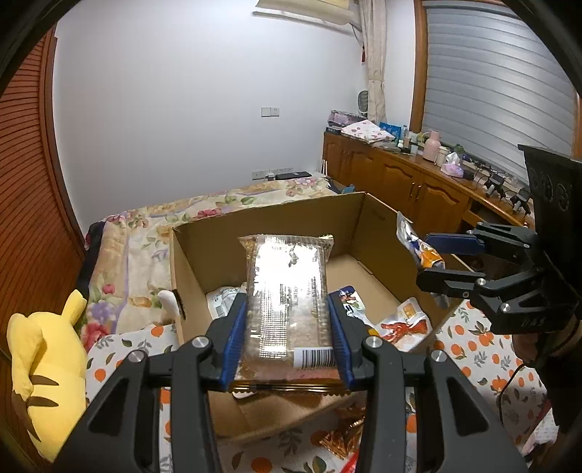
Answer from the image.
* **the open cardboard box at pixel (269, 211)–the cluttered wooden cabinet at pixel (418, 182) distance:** 1.382 m.
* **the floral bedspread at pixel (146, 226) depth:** 0.927 m.
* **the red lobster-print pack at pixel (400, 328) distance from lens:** 0.259 m.
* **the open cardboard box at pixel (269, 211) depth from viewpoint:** 0.298 m.
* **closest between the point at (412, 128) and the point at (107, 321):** The point at (107, 321).
